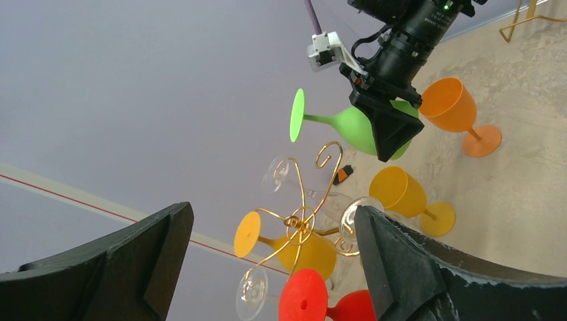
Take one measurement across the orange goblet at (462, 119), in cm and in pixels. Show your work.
Real size ≈ 18.4 cm
Opposite edges: (429, 86), (493, 150)
Size in the image = √((493 − 429)² + (150 − 86)²) = 91 px
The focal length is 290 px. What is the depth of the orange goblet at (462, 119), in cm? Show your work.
Depth = focal length × real size / size in the image = 290 × 18.4 / 91 = 58.6 cm
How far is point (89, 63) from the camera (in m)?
0.594
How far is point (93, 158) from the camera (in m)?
0.599
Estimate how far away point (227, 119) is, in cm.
74.7
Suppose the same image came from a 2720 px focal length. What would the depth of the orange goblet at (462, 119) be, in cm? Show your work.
Depth = focal length × real size / size in the image = 2720 × 18.4 / 91 = 550.0 cm
